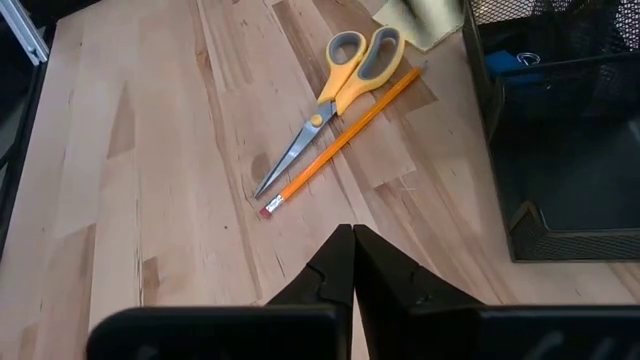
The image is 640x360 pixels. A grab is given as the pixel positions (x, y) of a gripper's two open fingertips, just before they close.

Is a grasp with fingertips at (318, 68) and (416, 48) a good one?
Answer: Yes

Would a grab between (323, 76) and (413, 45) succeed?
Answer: Yes

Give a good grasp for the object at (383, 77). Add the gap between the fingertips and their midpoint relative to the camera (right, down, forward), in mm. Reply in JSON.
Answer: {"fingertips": [[317, 69], [407, 72]], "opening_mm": 82, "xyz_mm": [30, -98, 286]}

